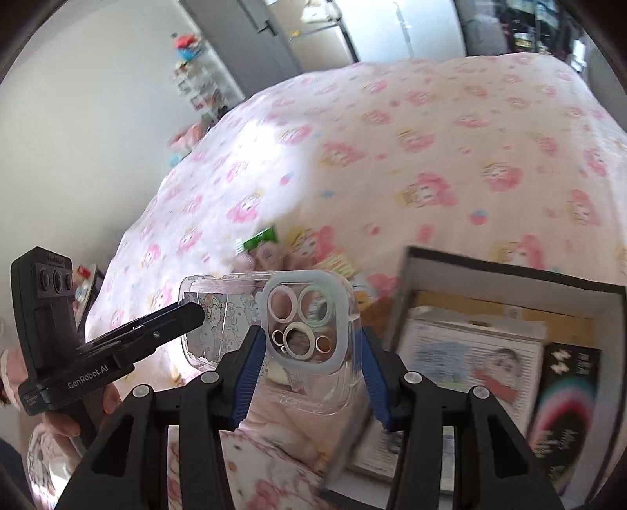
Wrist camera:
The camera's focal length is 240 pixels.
Q: Estimate depth: pixel x=139, y=150.
A: Maybe 1.526 m.
Q: i need the depth for pixel x=429, y=365
A: Maybe 0.206 m.
Q: Relative to the camera, is pixel x=276, y=230 nearer than pixel x=395, y=225?
A: No.
Q: Who is nearer to the camera, pixel x=203, y=196 or pixel x=256, y=112?
A: Pixel x=203, y=196 is closest.
Q: What distance separates pixel x=241, y=263 from the camera?
A: It's 0.375 m away.
